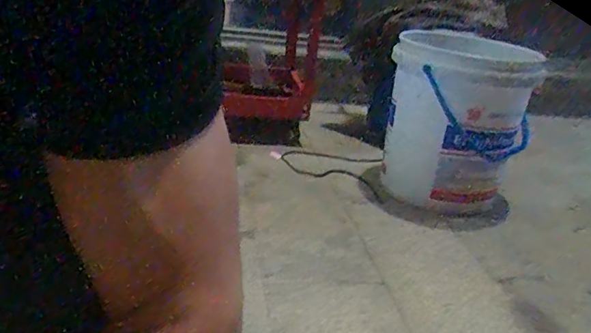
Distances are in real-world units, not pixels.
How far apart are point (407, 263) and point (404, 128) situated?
392 mm

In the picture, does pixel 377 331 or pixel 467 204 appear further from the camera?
pixel 467 204

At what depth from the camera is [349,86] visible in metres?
1.631

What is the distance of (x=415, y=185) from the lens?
3.726 feet

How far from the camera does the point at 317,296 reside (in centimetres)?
80.2

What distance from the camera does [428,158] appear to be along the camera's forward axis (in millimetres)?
1044

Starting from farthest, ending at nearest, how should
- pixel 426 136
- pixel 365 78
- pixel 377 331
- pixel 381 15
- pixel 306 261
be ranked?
pixel 365 78
pixel 381 15
pixel 426 136
pixel 306 261
pixel 377 331

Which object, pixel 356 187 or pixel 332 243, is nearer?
pixel 332 243

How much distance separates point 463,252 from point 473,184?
0.212 metres

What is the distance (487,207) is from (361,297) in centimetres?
38.4

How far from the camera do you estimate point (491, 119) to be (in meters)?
1.029

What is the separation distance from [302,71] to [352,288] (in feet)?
2.331

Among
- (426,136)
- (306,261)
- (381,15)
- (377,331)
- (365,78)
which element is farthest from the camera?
(365,78)

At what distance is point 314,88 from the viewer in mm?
1349

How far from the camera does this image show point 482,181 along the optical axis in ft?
3.448

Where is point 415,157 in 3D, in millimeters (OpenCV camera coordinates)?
(264, -19, 1102)

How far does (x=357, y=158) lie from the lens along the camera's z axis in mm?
1270

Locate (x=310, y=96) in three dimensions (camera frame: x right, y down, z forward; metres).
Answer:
(0.041, -0.188, 1.340)

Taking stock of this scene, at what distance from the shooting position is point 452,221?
110.8 cm

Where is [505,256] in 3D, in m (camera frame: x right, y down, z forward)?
(0.359, 0.155, 0.854)

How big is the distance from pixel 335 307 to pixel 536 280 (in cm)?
35.2

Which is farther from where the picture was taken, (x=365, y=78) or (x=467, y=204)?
(x=365, y=78)

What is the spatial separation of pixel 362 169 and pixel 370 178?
32mm
